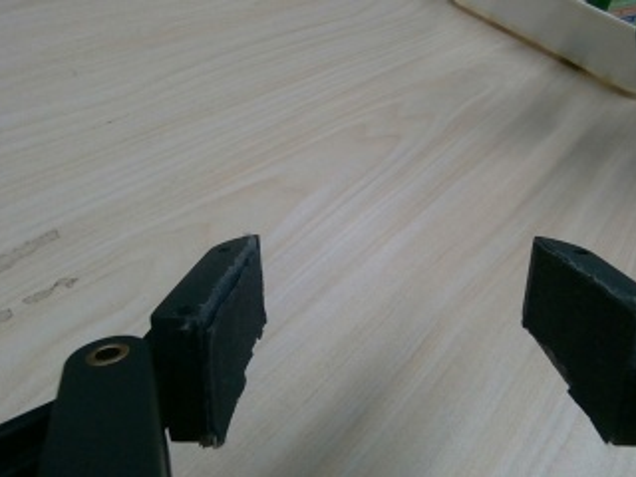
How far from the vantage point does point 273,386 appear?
164 mm

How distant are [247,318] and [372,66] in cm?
27.9

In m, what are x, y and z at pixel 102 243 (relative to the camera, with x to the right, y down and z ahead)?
(-0.093, 0.002, 0.196)

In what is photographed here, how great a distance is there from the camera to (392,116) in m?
0.284

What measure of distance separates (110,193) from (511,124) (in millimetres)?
258

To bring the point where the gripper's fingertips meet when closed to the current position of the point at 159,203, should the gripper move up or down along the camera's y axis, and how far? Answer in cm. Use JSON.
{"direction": "up", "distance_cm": 2.4}

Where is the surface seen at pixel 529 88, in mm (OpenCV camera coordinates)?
(170, -121, 332)

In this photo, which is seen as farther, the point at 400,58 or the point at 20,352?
the point at 400,58

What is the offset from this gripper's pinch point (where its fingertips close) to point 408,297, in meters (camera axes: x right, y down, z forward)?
(0.022, 0.019, 0.083)

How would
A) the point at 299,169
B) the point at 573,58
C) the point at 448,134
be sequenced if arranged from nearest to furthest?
the point at 299,169 < the point at 448,134 < the point at 573,58

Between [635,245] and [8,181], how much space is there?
0.329m

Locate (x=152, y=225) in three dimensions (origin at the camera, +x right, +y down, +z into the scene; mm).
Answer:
(-75, -6, 205)

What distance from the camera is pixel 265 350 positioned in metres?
0.173

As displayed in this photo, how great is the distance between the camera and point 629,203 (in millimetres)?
257

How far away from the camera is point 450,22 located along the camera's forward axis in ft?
1.279

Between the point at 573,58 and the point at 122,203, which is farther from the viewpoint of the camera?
the point at 573,58

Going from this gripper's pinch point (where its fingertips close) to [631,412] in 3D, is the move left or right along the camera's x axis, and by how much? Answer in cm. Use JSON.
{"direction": "right", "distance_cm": 3.3}

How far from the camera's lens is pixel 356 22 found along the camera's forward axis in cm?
36.3

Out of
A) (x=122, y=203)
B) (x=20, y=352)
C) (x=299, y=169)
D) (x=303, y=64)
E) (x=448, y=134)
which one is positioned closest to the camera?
(x=20, y=352)

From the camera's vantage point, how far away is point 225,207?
0.217m

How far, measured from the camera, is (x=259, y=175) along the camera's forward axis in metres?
0.233

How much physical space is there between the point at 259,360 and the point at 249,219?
72 millimetres

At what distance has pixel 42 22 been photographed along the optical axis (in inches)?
11.81

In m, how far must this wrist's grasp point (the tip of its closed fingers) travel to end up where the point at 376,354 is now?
0.076

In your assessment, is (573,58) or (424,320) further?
(573,58)

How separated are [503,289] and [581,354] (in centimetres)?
13.1

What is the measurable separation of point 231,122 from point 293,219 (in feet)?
0.268
